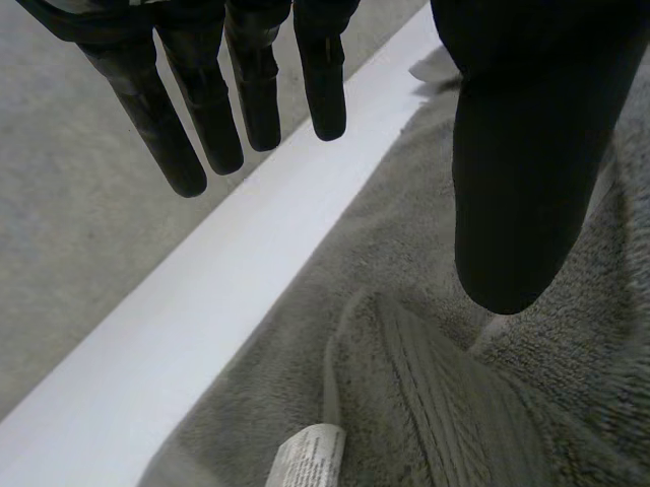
* **measured depth of pixel (17, 266):** 54.0cm
* **real distance pixel (215, 214) to pixel (416, 111):** 34.9cm
* **depth reading for pixel (28, 266):** 54.6cm
